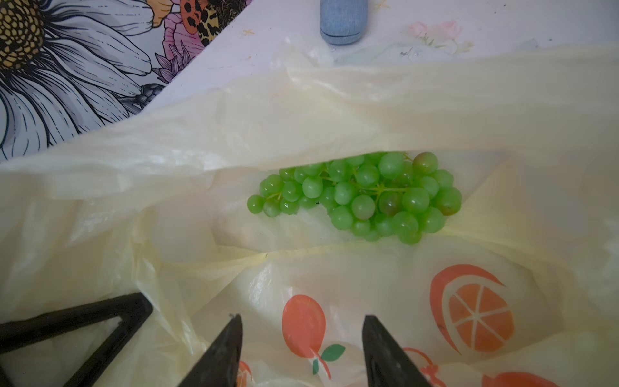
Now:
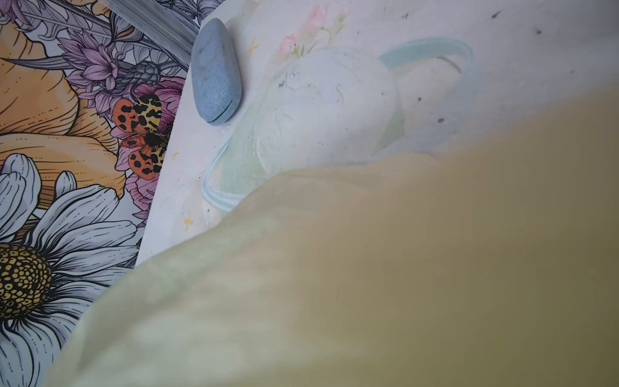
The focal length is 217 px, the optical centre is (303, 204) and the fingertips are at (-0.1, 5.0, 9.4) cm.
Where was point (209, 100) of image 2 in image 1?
[341, 17]
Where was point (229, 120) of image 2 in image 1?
[340, 46]
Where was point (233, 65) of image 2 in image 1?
[366, 6]
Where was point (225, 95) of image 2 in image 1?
[357, 25]
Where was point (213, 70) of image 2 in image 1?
out of view
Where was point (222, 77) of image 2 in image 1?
[361, 9]
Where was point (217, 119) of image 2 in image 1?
[335, 38]
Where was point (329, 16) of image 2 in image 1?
[461, 36]
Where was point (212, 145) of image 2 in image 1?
[309, 54]
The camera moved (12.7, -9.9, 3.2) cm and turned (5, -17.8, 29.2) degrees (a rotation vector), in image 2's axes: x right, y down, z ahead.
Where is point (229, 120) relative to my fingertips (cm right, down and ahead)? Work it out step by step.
Same point in image 1: (340, 46)
Lens distortion: small
With the camera's turn undone = (340, 46) rotated by (-5, 17.8, -29.2) degrees = (328, 52)
Parallax in x = 328 - 229 = 99 px
Pixels from centre = 328 - 303 = 25 px
Depth = (focal length * move right - pixels from centre * move ahead) / parallax = (217 * 12.7 - 25 * 3.2) / 99 = (2755.9 - 80) / 99 = 2675.9 / 99 = 27.0 cm
Right of the camera: about -9.2 cm
Down from the camera: about -9.9 cm
Offset = (right, down, depth) - fingertips = (-9.2, -9.9, 27.0) - (-0.1, 5.0, 9.4) = (-9.1, -14.9, 17.6) cm
Between the fingers? no
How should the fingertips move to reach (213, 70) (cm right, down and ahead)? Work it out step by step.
Same point in image 1: out of view, so can't triangulate
Depth by eye: about 24.4 cm
Right of the camera: about -10.1 cm
Down from the camera: about -14.2 cm
Offset = (right, down, depth) - fingertips = (-10.1, -14.2, 24.4) - (-0.1, 5.0, 9.4) = (-10.0, -19.2, 15.0) cm
Between the fingers? no
